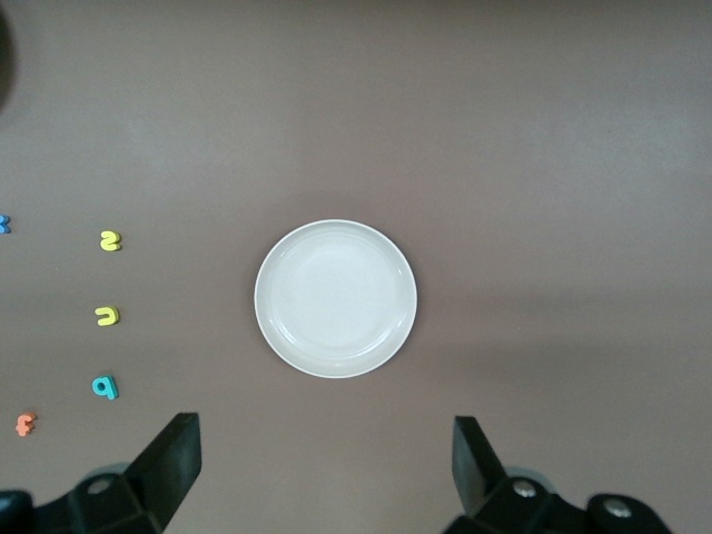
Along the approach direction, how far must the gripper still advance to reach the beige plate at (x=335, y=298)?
15.0 in
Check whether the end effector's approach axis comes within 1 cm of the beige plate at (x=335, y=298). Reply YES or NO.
NO
